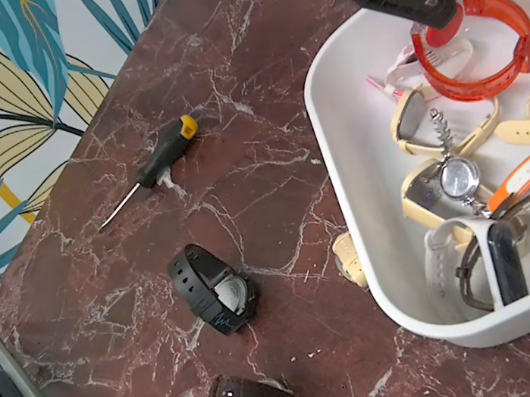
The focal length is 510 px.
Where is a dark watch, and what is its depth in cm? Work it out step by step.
Position in the image: (233, 298)
Opposite edges: (170, 263), (252, 316)
Size in the image = √((252 - 170)² + (316 - 263)²) = 98 px
Physical size ≈ 7.5 cm
Depth = focal length × physical size / size in the image = 510 × 7.5 / 98 = 39.0 cm
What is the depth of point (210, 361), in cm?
41.9
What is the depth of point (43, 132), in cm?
74.9
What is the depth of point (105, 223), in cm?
59.0
